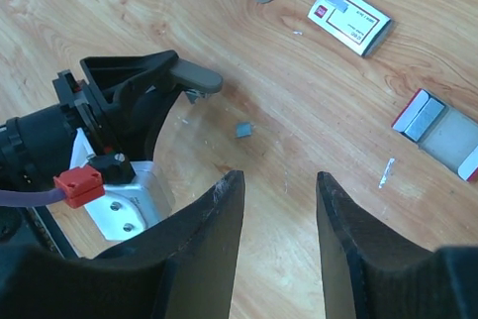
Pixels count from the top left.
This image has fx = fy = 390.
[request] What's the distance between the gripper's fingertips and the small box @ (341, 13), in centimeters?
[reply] ~22.7 centimeters
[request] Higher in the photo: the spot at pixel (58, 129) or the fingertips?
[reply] the spot at pixel (58, 129)
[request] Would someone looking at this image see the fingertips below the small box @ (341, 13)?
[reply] yes
